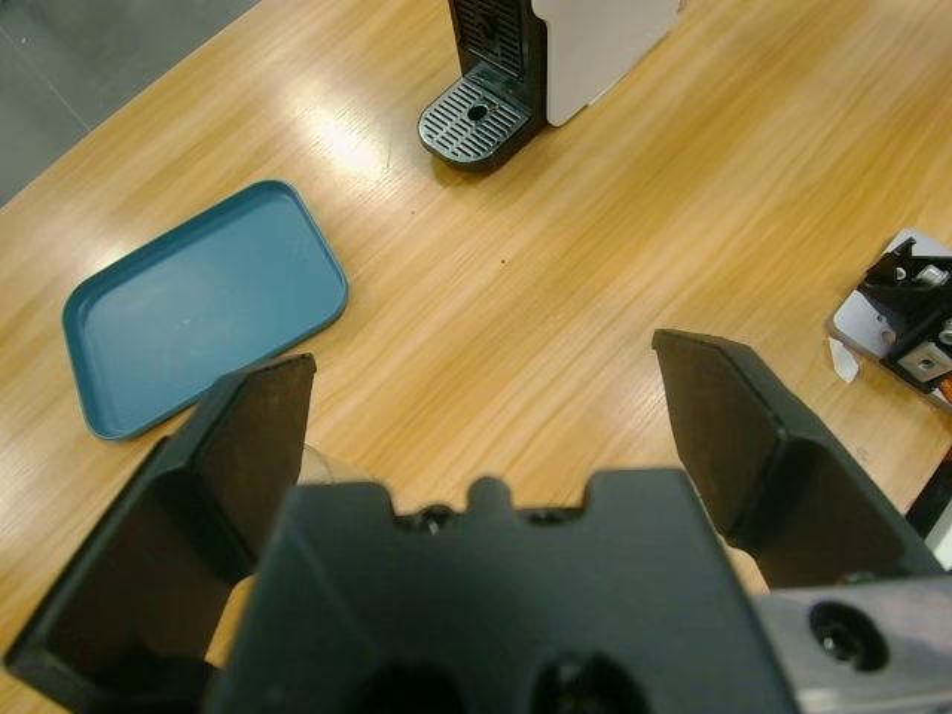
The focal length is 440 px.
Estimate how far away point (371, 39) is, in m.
0.47
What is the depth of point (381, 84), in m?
0.45
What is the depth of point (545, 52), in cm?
33.3
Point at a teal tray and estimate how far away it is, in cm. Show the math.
Pixel: (210, 305)
Opposite edges: (74, 378), (322, 236)
Size in pixels = √((322 − 74)² + (378 − 236)²) = 286 px
Physical size ≈ 24.5 cm
Distance = focal length × physical size ÷ size in pixels = 440 × 24.5 ÷ 286 = 37.7 cm
